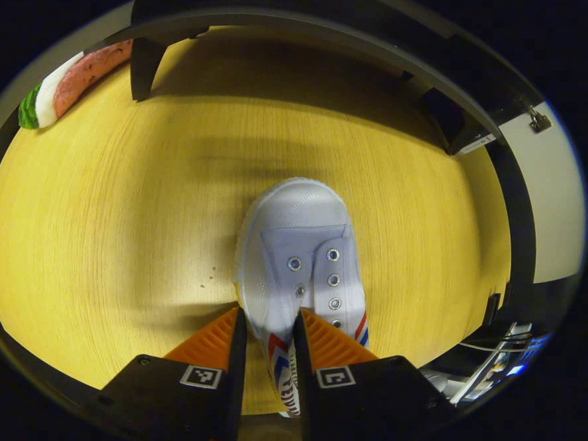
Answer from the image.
Can you estimate how far the surface at (124, 182) is from the surface at (319, 364)?
[1] 0.09 meters
[2] 0.20 meters

2

Guess how far the surface at (319, 364) is from the lens.
[1] 0.15 meters
[2] 0.04 meters
[3] 0.08 meters

3

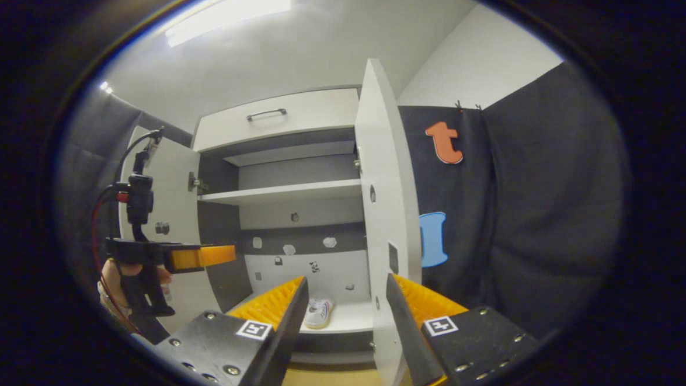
Can you estimate how far the surface at (285, 304) is from the surface at (247, 163)?
[1] 2.35 meters
[2] 0.73 meters
[3] 1.59 meters
[4] 1.08 meters

2

Guess how far the surface at (285, 304) is from the lens.
[1] 0.44 meters
[2] 0.04 meters
[3] 0.21 meters
[4] 0.10 meters

4

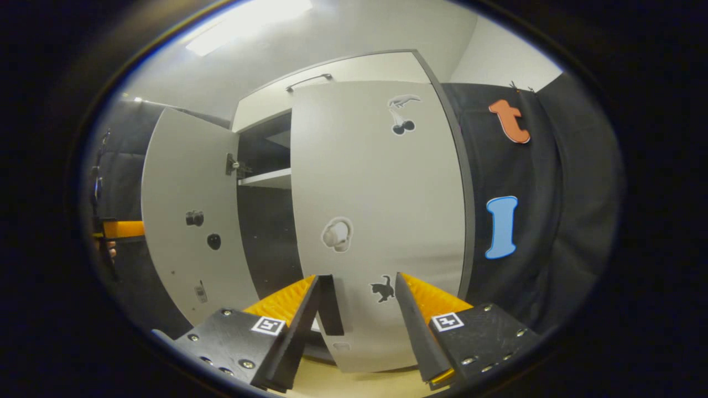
Can you estimate how far the surface at (249, 284) is from the surface at (335, 208)?
[1] 0.92 meters
[2] 0.59 meters
[3] 0.38 meters

3

Guess how far the surface at (229, 230) is from the lens.
[1] 0.50 meters
[2] 0.17 meters
[3] 0.35 meters
[4] 0.24 meters

3

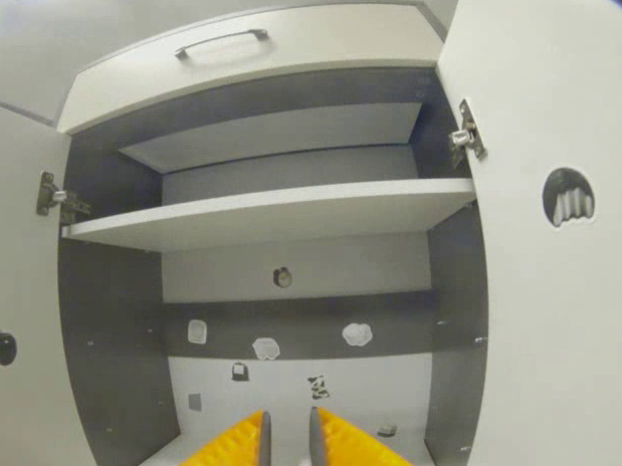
Can you estimate how far the surface at (459, 185) is from the surface at (469, 293)?
[1] 0.04 meters
[2] 0.08 meters
[3] 0.02 meters
[4] 0.14 meters

4

Guess how far the surface at (145, 278) is from the lens.
[1] 0.07 meters
[2] 0.13 meters
[3] 0.52 meters
[4] 0.26 meters

3

